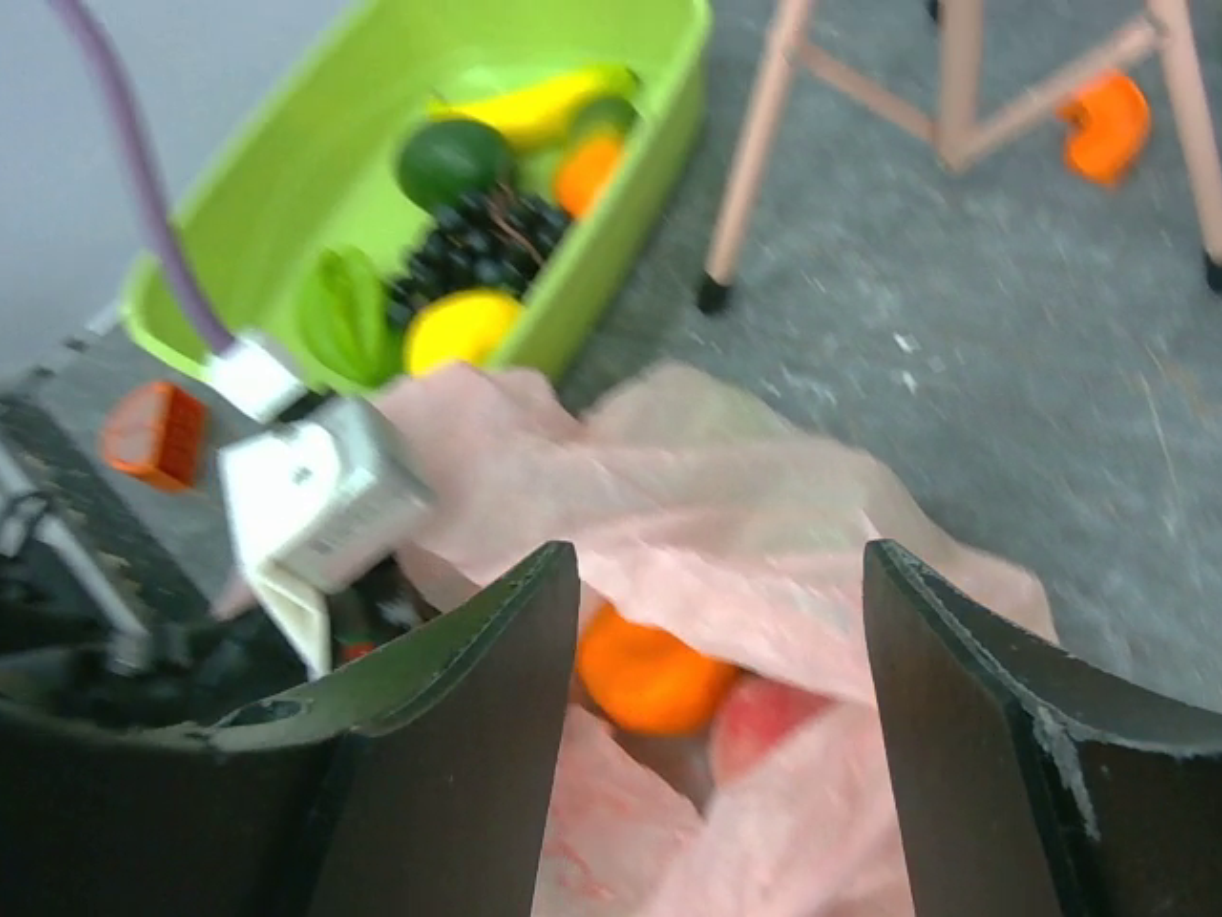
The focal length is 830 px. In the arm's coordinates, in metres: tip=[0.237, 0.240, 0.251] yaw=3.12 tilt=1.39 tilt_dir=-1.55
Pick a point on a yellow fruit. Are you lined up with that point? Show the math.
Yellow fruit: pixel (459, 333)
Spot straight below the gripper: (833, 764)
Offset right in the image ~ -0.177 m
Offset up in the image ~ 0.208 m
Image right, in the arm's axes = (cos(yaw), sin(yaw)) = (cos(3.12), sin(3.12)) = (-1.000, 0.022)
Image up, in the arm's axes = (-sin(yaw), cos(yaw)) = (-0.022, -1.000)
Move = offset right * image right + offset up * image up = -0.177 * (-1.000, 0.022) + 0.208 * (-0.022, -1.000) = (0.172, -0.212) m
Target = tip + move = (0.237, 0.240) + (0.172, -0.212) = (0.409, 0.028) m
Length of the move = sqrt(0.172**2 + (-0.212)**2) = 0.273 m
Lined up (within 0.02 m)? 0.273 >= 0.02, so no
